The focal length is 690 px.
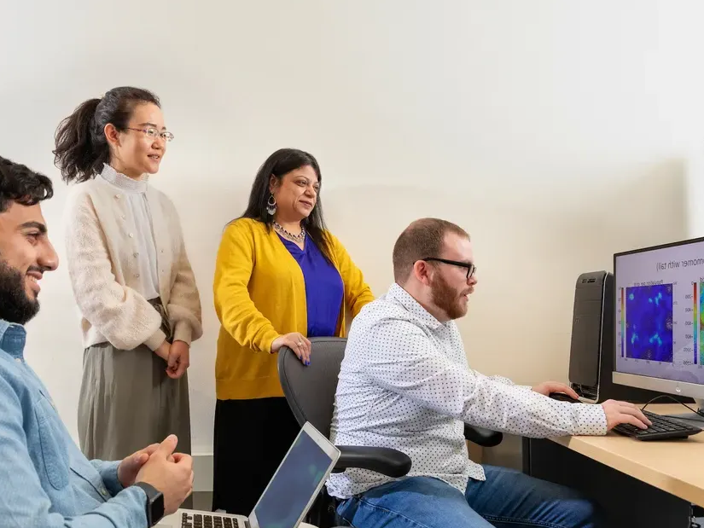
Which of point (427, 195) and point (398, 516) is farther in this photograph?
point (427, 195)

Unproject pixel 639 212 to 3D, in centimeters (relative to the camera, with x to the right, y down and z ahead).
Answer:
(121, -21, 294)

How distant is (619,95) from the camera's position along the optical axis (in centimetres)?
296

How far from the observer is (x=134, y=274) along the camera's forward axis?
2208 mm

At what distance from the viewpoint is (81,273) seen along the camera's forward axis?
81.5 inches

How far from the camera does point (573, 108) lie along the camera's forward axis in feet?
9.63

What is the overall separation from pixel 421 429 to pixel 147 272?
106cm

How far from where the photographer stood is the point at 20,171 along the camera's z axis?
1.11 meters

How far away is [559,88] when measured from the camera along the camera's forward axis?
293cm

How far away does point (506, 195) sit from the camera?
2.87m

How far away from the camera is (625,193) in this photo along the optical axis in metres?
2.94

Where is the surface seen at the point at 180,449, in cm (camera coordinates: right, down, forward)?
(-56, 60, 224)

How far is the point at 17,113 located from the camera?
2573 mm

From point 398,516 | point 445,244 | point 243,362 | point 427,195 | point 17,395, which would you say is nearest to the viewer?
point 17,395

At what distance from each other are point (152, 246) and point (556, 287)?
162cm

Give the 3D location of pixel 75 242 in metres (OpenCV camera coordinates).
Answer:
(-0.84, -0.06, 2.09)

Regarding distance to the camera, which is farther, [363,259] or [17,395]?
[363,259]

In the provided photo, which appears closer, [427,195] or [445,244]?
[445,244]

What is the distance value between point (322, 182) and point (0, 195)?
1.74 m

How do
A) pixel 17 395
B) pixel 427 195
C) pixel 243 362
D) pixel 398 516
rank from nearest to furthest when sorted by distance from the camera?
pixel 17 395 < pixel 398 516 < pixel 243 362 < pixel 427 195

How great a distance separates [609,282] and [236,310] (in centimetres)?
123

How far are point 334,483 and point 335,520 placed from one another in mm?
101

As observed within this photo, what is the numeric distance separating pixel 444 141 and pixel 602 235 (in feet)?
2.55
